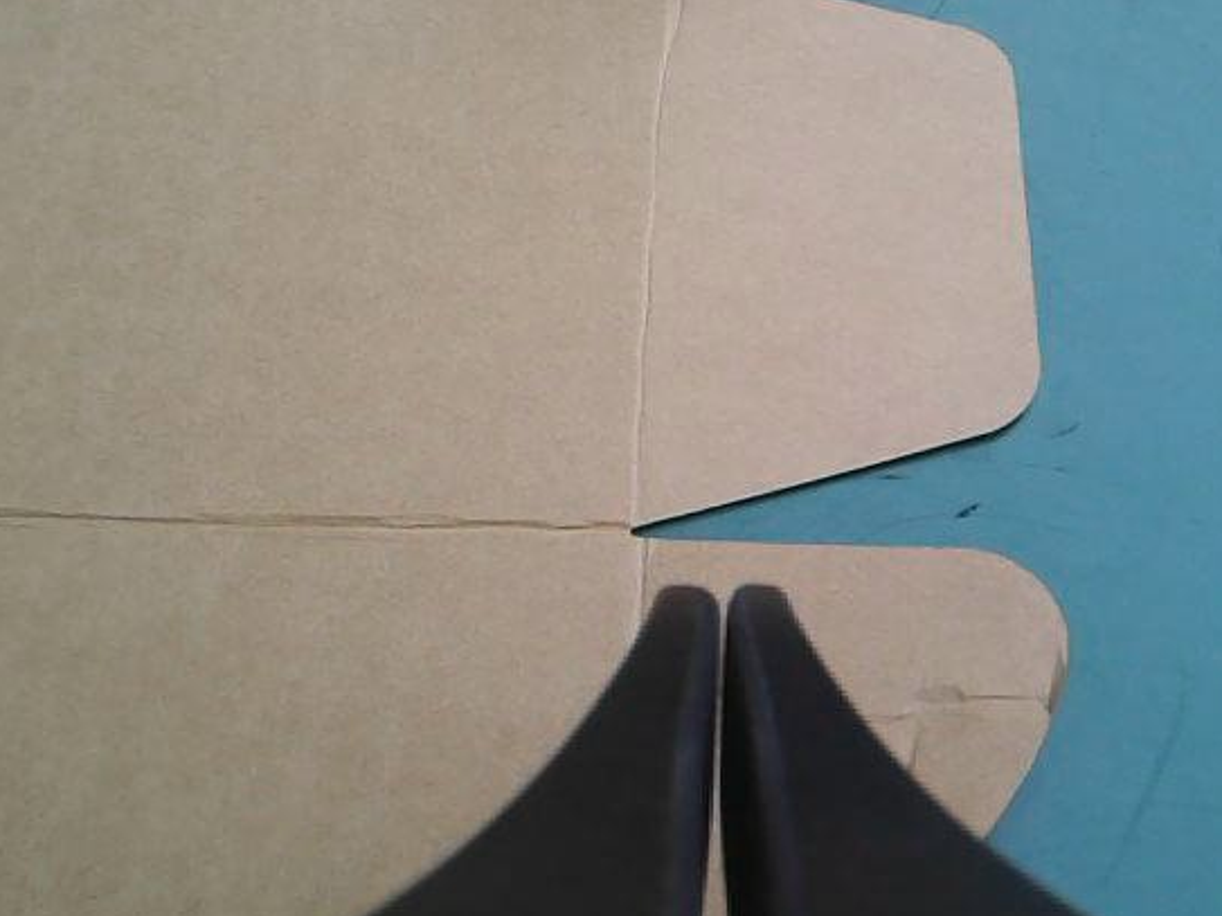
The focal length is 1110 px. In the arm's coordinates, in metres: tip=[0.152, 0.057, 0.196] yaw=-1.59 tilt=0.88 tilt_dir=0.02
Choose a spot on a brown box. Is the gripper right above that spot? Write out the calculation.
Brown box: pixel (329, 223)
Going straight down, the gripper lands at: (733, 819)
Offset right in the image ≈ -0.108 m
Offset up in the image ≈ 0.148 m
Image right, in the arm's axes = (cos(yaw), sin(yaw)) = (cos(-1.59), sin(-1.59)) = (-0.019, -1.000)
Image up, in the arm's axes = (-sin(yaw), cos(yaw)) = (1.000, -0.019)
Move = offset right × image right + offset up × image up = -0.108 × (-0.019, -1.000) + 0.148 × (1.000, -0.019) = (0.150, 0.105) m
New position = tip + move = (0.152, 0.057) + (0.150, 0.105) = (0.302, 0.162) m
Distance to move = √(0.150² + 0.105²) = 0.183 m
Lined up (within 0.02 m)? 0.183 ≥ 0.02, so no
